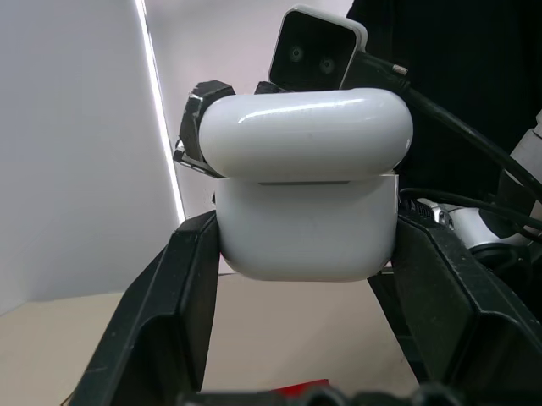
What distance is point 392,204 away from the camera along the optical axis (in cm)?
8.4

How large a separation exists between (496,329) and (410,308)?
0.076 feet

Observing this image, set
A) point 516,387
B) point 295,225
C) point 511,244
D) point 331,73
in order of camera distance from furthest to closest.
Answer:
point 511,244
point 331,73
point 295,225
point 516,387

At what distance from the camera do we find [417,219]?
0.280 feet

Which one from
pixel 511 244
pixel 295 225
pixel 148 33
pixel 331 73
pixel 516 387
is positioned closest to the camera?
pixel 516 387

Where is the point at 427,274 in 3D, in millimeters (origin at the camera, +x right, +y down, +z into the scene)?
(34, 14, 72)

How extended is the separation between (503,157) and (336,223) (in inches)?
5.42

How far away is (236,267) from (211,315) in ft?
0.050

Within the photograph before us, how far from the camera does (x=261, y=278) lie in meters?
0.094

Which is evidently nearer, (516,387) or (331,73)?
(516,387)

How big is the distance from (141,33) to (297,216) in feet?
4.075

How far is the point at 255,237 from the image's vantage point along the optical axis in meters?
0.089

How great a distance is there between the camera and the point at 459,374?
0.211ft

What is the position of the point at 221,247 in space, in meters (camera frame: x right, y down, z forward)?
(-0.013, 0.011, 0.095)

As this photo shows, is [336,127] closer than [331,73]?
Yes

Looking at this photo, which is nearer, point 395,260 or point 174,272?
point 174,272

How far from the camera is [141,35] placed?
1.094 m

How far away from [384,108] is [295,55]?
0.433ft

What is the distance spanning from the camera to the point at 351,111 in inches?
2.68

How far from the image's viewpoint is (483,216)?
0.297m

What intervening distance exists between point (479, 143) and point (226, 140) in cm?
14.5

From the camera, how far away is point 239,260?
92 millimetres

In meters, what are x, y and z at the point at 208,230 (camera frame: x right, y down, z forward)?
(-0.015, 0.006, 0.086)
